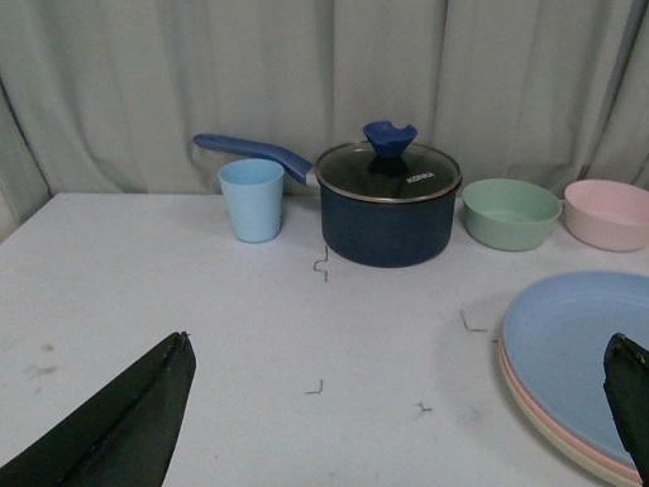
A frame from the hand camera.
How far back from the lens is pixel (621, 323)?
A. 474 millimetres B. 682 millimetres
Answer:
A
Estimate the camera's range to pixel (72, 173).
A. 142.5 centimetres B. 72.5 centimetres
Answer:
B
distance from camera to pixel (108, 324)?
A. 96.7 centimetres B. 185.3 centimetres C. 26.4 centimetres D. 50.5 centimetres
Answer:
D
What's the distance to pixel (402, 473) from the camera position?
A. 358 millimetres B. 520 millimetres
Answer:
A
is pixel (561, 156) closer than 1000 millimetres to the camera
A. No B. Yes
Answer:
B
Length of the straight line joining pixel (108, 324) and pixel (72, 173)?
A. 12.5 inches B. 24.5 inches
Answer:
A
